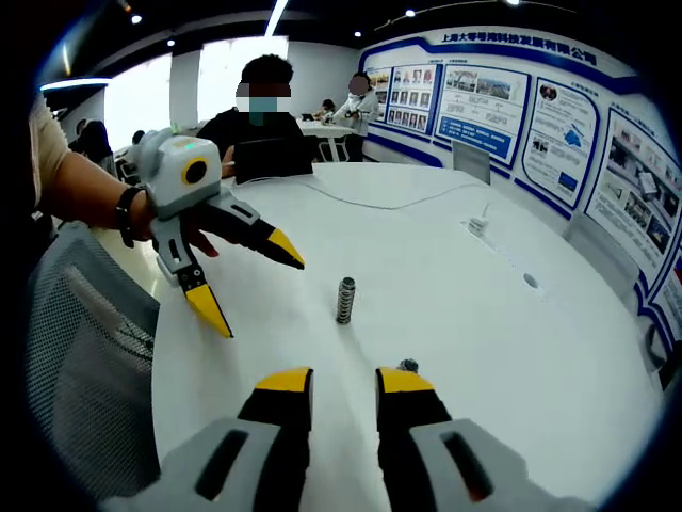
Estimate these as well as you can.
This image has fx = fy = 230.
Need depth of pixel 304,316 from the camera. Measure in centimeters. 23.7 cm
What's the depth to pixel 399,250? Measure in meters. 0.354 m
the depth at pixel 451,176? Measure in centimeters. 84.0 cm
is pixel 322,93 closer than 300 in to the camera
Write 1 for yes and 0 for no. 1
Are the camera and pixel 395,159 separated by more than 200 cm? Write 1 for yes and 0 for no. 1
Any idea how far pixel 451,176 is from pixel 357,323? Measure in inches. 34.2 in
